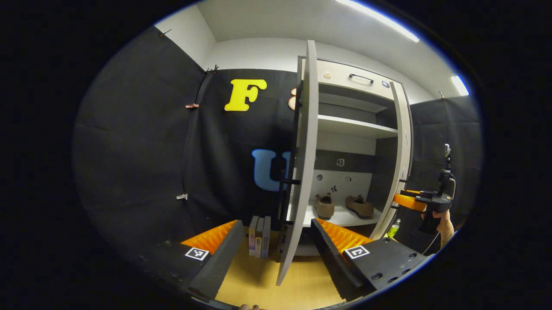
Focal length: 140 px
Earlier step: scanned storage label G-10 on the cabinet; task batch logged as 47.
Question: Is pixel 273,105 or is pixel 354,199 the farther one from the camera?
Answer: pixel 273,105

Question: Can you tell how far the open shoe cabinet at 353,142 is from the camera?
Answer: 689 mm

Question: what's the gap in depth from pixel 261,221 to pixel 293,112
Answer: 298 mm

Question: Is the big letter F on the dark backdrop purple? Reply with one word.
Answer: No

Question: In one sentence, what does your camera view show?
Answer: A fisheye view shows my gripper's black and orange jaws in front of an open light-coloured cabinet with a pair of brown shoes inside, beside a black backdrop with large letters on it.

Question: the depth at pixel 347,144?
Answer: 695 mm

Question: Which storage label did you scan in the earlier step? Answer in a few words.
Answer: Storage label G-10

